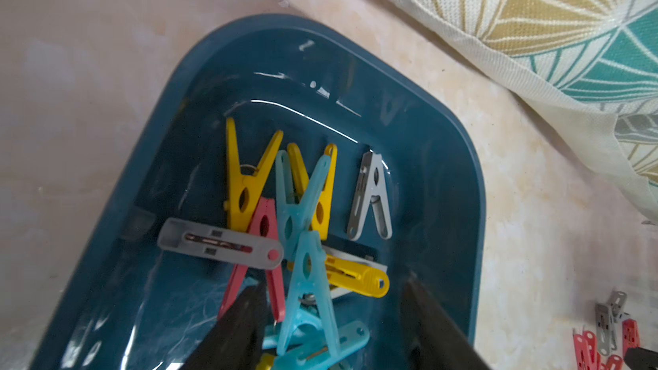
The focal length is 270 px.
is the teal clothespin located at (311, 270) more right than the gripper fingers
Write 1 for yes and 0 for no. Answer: 0
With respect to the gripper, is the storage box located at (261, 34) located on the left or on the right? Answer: left
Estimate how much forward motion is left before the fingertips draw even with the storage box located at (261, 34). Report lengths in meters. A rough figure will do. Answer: 0.04
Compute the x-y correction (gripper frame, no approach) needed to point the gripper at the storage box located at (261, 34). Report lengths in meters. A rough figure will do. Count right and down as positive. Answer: -0.03, -0.08
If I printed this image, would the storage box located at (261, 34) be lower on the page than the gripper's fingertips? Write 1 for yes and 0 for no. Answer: 0
